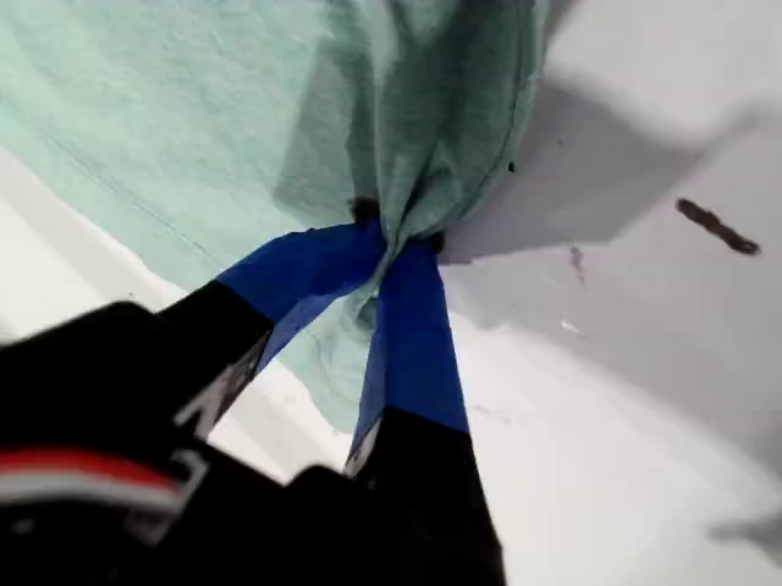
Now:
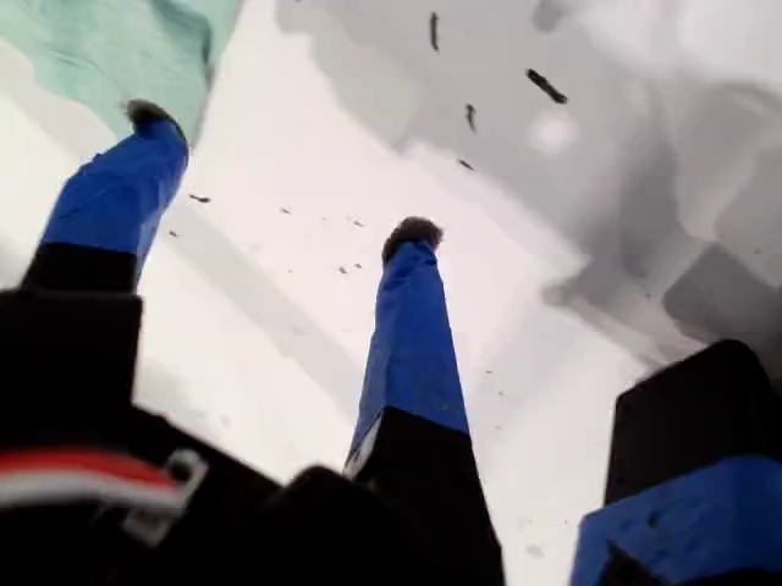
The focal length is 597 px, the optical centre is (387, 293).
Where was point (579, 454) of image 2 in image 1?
out of view
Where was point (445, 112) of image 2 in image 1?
[557, 302]
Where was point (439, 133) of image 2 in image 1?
[549, 326]
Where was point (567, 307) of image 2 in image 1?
[754, 554]
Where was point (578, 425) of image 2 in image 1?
out of view
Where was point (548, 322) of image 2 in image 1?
[723, 567]
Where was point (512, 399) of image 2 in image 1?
out of view
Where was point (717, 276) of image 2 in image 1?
out of view
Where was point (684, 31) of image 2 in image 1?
out of view
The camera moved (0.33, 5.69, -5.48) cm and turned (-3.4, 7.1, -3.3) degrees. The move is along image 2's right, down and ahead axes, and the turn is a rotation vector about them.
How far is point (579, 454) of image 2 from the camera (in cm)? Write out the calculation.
Match in image 1: out of view, so can't triangulate
Estimated depth ≈ 26.0 cm
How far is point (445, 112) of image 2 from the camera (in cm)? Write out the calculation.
Match in image 1: (557, 302)
Lens distortion: small
With the camera's turn undone = (557, 302) rotated by (3.4, -7.1, 3.3) degrees = (480, 274)
Disparity in y = 274 - 112 = 162 px
Pixels from centre = 274 - 293 = -19 px
Depth = (focal length · move down - pixels from centre · move ahead) / disparity = (597 · 5.69 - (-19) · (-5.48)) / 162 = (3396.93 - 104.12) / 162 = 3292.81 / 162 = 20.3 cm
